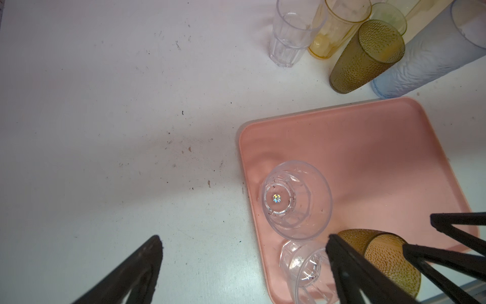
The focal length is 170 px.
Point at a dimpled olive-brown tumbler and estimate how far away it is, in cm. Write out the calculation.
Location: (373, 51)
Edge pixels: (350, 39), (377, 76)
Size in the image = √((377 - 350)² + (76 - 39)²) = 46 px
Actual size ≈ 7.0 cm
Distance = focal length × actual size / size in the image = 170 × 7.0 / 46 = 25.9 cm
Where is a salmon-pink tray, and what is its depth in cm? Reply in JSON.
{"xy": [372, 146], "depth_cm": 31.8}
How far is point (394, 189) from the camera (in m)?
0.30
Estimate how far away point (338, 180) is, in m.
0.30
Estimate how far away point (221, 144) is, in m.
0.29
